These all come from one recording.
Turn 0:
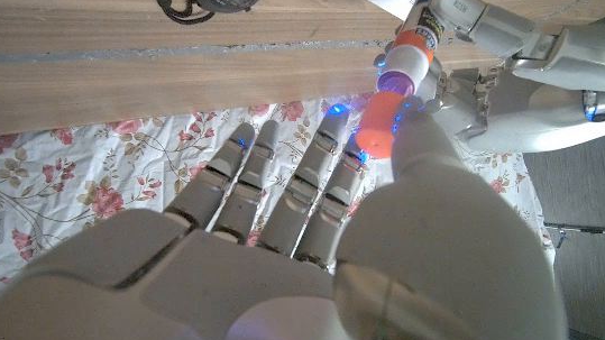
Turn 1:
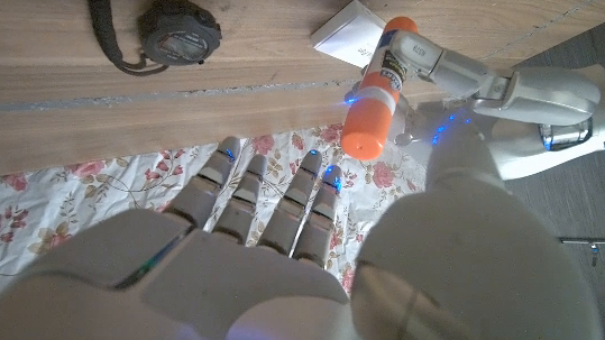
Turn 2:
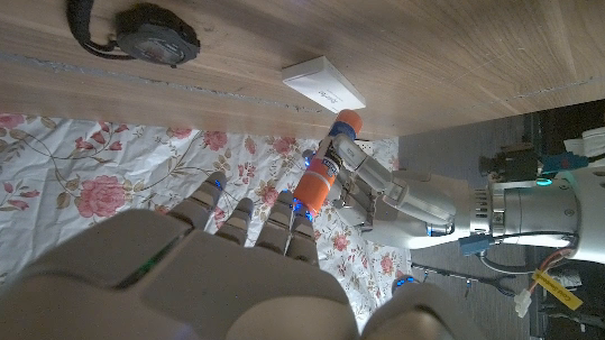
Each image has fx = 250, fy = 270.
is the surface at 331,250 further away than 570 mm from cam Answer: Yes
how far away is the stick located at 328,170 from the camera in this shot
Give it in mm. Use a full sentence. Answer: In camera coordinates, the stick located at 328,170 has a depth of 229 mm.
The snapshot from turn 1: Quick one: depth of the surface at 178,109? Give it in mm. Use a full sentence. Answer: From the lens, the surface at 178,109 is about 374 mm away.
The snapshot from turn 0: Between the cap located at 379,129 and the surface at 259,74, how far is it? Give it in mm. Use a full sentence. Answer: The surface at 259,74 and the cap located at 379,129 are 363 mm apart.
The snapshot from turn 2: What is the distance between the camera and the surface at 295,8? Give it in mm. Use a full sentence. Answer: The surface at 295,8 has a depth from the camera of 219 mm.
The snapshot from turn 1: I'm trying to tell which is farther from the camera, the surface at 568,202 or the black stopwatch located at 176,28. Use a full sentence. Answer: Between the black stopwatch located at 176,28 and the surface at 568,202, the one that lies farther from the camera is the surface at 568,202.
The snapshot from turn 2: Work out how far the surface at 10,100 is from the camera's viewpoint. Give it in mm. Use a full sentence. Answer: In camera coordinates, the surface at 10,100 has a depth of 367 mm.
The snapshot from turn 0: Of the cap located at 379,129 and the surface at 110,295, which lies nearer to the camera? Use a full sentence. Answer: Between the surface at 110,295 and the cap located at 379,129, the nearer to the camera turns out to be the surface at 110,295.
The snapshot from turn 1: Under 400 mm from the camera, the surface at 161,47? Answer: Yes
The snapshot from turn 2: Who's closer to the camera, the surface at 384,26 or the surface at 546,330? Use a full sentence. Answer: Comparing how far the surface at 384,26 and the surface at 546,330 are from the camera, the nearer is the surface at 384,26.
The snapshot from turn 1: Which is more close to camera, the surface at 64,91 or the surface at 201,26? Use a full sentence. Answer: Of the surface at 64,91 and the surface at 201,26, nearest the camera position is the surface at 201,26.
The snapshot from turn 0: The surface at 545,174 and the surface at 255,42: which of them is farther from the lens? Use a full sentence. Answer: Of the surface at 545,174 and the surface at 255,42, the one farther from the camera is the surface at 545,174.
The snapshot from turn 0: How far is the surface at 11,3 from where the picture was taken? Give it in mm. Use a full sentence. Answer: The distance between the lens and the surface at 11,3 is 203 mm.
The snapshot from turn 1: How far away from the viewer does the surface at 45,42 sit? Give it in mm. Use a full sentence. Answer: The distance between the lens and the surface at 45,42 is 200 mm.
